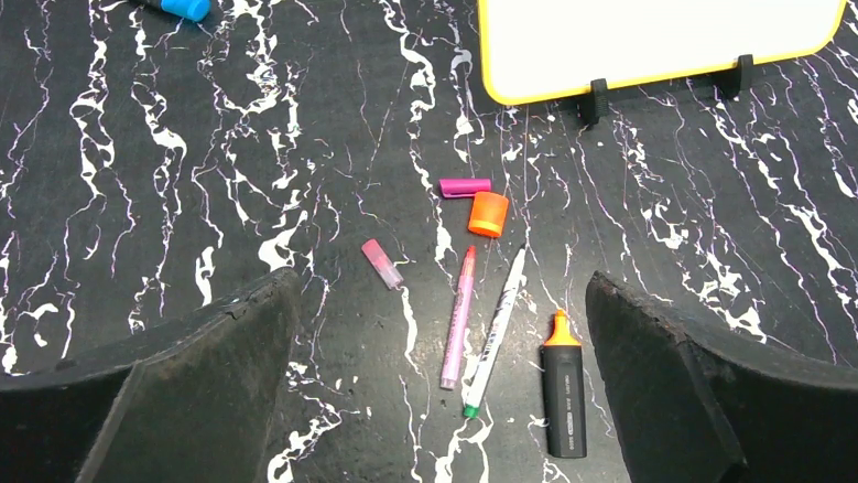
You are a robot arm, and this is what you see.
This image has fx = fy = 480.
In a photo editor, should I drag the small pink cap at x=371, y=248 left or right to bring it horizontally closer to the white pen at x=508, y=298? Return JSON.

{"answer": "right"}

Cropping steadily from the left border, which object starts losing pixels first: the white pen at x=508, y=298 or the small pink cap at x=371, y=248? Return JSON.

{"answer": "the small pink cap"}

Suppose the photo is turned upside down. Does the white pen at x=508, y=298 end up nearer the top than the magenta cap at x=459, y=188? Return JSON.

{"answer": "yes"}

